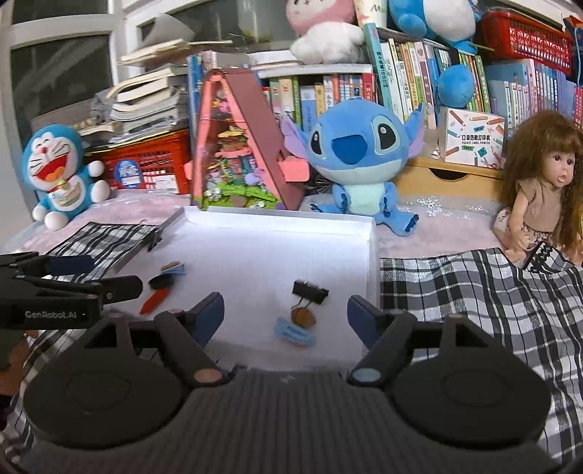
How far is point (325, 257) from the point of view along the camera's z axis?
12.98 inches

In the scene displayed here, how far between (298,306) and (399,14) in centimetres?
50.7

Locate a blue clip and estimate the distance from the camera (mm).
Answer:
[295,333], 227 mm

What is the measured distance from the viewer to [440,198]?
0.41 meters

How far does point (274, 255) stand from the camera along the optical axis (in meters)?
0.34

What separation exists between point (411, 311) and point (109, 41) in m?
1.03

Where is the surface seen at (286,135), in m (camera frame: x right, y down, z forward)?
(-0.003, -0.158, 0.424)

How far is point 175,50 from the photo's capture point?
425 mm

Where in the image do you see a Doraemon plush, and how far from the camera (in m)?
(60, 171), 0.443 m

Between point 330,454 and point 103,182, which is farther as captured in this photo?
point 103,182

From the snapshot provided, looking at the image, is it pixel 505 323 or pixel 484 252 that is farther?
pixel 484 252

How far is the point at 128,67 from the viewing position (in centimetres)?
65.8

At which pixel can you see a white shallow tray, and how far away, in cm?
(277, 222), 38.5 cm

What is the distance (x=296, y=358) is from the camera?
0.700 ft

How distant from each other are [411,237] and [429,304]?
134 mm

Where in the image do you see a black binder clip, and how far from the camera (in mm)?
(310, 291), 269 mm

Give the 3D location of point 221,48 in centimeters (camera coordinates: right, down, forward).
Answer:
(-14.5, -39.9, 47.7)

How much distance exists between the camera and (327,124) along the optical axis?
34.0cm

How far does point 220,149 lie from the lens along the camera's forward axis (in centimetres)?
40.8

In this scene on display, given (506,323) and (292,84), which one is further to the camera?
(292,84)

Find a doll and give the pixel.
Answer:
[543, 189]

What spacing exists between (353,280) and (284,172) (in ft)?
0.67
